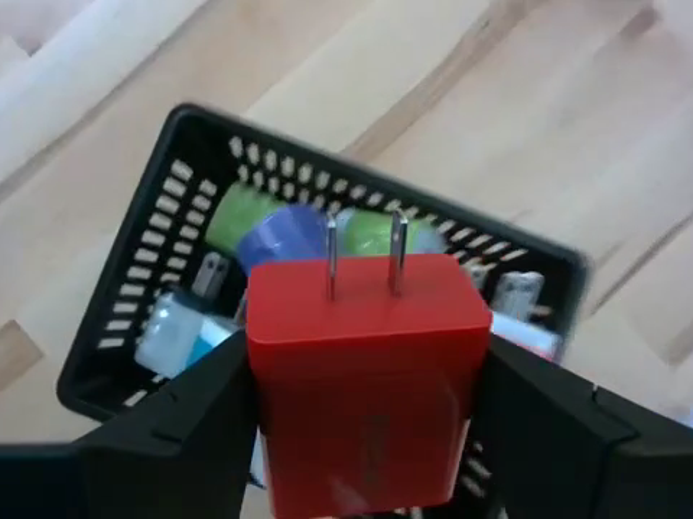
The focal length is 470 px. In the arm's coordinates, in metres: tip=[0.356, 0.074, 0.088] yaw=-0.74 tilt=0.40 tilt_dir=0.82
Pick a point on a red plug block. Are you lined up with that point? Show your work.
Red plug block: at (355, 359)
Going straight down, the gripper lands at: (367, 345)
Error right in the image ≈ -0.005 m
Error up in the image ≈ 0.001 m
Image right, in the arm's axes = (cos(yaw), sin(yaw)) = (cos(-0.74), sin(-0.74)) = (0.738, -0.674)
Image up, in the arm's axes = (-sin(yaw), cos(yaw)) = (0.674, 0.738)
Move = error right × image right + error up × image up = -0.005 × (0.738, -0.674) + 0.001 × (0.674, 0.738) = (-0.003, 0.004) m
New position = tip + move = (0.356, 0.074) + (-0.003, 0.004) = (0.353, 0.078) m
Distance to move = √((-0.003)² + 0.004²) = 0.005 m
Lined up (within 0.02 m)? 0.005 < 0.02, so yes
